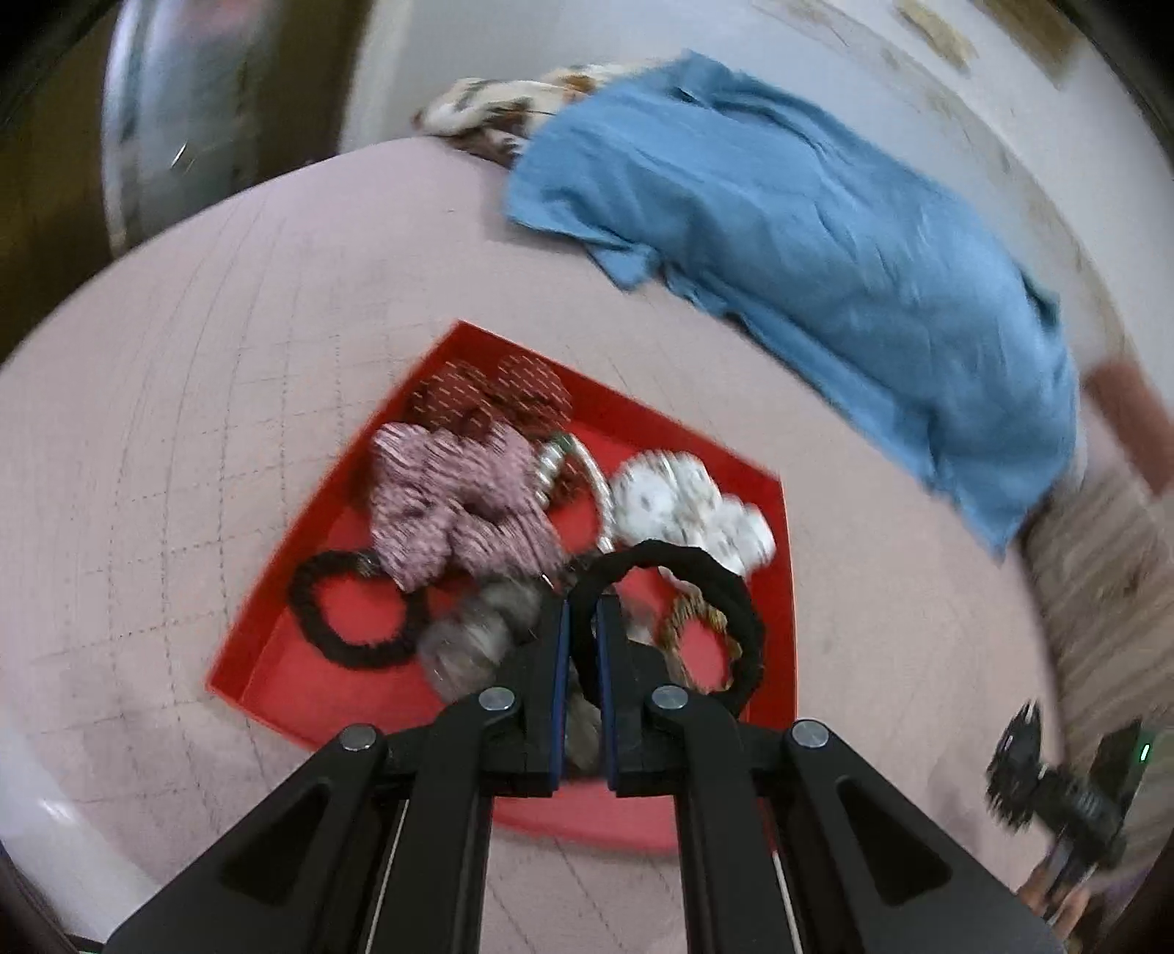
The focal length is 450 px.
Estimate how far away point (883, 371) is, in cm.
49.8
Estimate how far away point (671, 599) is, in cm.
23.7
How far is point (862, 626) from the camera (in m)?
0.298
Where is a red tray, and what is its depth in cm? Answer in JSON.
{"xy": [266, 671], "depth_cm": 13.7}
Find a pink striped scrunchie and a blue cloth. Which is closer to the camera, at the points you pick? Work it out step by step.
Pink striped scrunchie: at (450, 498), depth ≈ 18.3 cm
Blue cloth: at (690, 170), depth ≈ 44.4 cm
Compare the depths: 18.3 < 44.4
Closer: pink striped scrunchie
